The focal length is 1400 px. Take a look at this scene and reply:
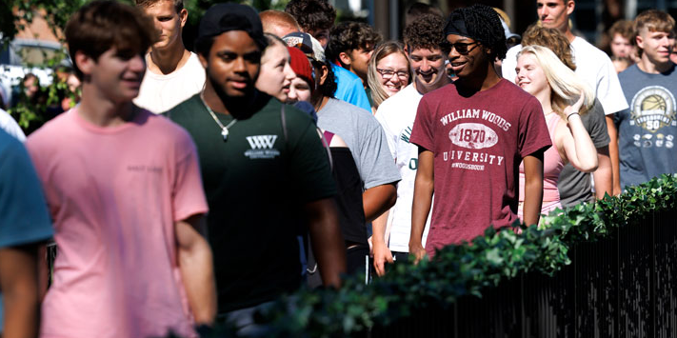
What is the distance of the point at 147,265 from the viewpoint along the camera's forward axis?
3.93 m

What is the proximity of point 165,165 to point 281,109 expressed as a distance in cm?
82

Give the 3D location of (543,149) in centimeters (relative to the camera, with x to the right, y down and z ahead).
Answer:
(93, -9, 635)

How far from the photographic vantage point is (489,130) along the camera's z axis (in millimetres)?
6305

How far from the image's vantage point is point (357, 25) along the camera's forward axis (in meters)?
8.35

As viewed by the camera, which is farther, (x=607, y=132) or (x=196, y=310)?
(x=607, y=132)

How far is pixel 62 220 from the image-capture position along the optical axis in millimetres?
3933

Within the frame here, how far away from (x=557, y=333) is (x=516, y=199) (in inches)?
45.6

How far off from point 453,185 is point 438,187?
0.12 metres

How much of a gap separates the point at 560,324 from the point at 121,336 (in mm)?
2176

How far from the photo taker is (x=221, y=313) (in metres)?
4.61

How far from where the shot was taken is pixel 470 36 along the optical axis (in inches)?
250

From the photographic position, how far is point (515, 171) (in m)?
6.40

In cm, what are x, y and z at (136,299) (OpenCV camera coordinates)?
(-56, 36, 391)

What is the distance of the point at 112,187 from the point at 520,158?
2.88 meters

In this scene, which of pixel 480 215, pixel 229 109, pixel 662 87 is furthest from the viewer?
pixel 662 87

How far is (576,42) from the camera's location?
324 inches

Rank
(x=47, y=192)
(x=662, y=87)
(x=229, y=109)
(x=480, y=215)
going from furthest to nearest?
(x=662, y=87)
(x=480, y=215)
(x=229, y=109)
(x=47, y=192)

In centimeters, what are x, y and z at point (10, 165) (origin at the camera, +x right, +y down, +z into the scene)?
(-79, -1, 340)

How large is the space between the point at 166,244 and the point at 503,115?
8.72 feet

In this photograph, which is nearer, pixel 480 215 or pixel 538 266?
pixel 538 266

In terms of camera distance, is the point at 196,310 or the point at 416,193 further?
the point at 416,193

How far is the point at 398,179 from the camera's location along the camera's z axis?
6401 millimetres
